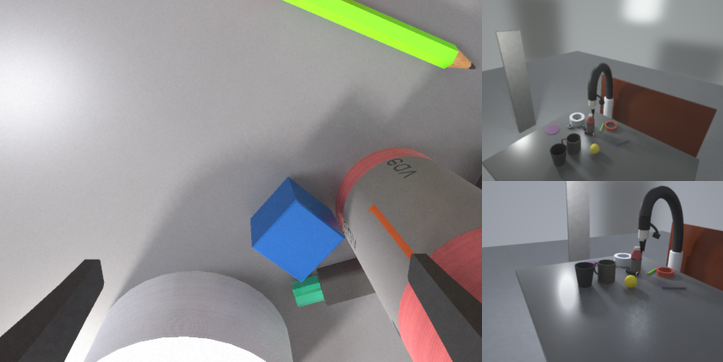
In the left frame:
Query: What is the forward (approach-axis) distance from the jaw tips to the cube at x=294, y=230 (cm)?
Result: Roughly 5.7 centimeters.
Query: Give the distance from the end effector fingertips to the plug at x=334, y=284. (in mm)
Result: It measures 103 millimeters.
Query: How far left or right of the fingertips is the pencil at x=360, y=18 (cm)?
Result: For the pencil at x=360, y=18: 4.5 centimeters right.
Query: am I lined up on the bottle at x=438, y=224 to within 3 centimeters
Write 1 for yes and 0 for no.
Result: 0
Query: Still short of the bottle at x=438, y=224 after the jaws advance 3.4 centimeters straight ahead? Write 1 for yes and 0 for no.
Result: 0
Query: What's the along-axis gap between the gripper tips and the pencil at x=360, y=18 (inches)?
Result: The pencil at x=360, y=18 is 3.2 inches ahead.
